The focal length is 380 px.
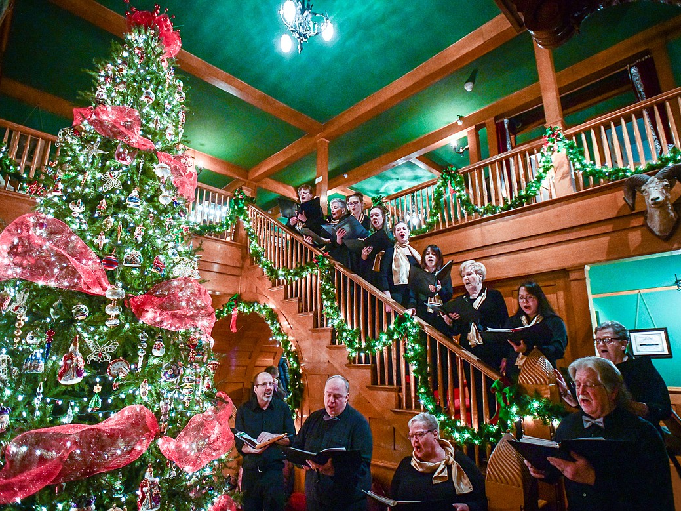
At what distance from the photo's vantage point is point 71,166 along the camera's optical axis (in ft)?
7.57

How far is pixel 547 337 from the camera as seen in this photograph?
3.17m

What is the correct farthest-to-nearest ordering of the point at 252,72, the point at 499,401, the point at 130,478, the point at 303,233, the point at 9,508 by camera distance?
the point at 252,72, the point at 303,233, the point at 499,401, the point at 130,478, the point at 9,508

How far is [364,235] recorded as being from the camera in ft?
17.9

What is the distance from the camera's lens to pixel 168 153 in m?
2.64

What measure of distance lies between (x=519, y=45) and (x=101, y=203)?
722cm

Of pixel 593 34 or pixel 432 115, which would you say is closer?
pixel 593 34

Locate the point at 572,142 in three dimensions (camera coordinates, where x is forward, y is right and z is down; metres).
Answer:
(5.24, 3.15, -1.53)

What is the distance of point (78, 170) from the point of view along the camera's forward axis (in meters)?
2.31

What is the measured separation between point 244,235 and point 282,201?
98 cm

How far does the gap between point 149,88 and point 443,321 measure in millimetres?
3433

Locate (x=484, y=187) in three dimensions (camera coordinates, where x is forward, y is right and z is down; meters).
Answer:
(6.07, 2.27, -1.06)

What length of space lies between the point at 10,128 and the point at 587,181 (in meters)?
8.71

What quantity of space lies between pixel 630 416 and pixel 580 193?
3738 mm

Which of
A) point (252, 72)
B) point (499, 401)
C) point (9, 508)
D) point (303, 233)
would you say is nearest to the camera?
point (9, 508)

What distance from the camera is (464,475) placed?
2513mm

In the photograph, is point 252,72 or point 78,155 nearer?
point 78,155

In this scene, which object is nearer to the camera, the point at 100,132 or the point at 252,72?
the point at 100,132

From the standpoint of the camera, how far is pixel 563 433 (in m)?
2.40

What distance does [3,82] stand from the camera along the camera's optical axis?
7.06 m

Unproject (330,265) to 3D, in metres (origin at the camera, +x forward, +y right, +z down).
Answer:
(5.12, -0.13, 0.13)

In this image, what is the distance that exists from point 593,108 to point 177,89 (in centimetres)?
841

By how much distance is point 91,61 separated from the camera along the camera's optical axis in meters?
7.08
